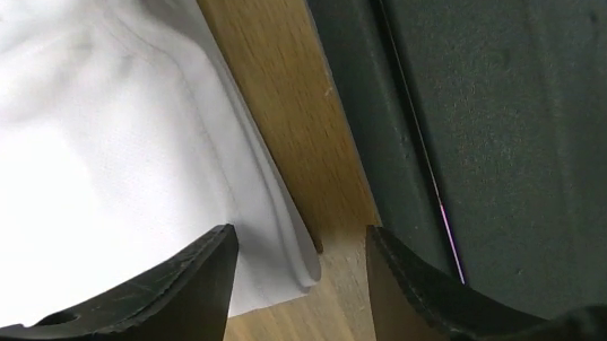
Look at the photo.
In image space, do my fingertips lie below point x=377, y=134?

Yes

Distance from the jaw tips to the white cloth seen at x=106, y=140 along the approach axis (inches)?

Approx. 1.0 inches

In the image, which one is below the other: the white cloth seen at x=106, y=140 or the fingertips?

The fingertips

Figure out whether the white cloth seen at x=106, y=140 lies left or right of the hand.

Left

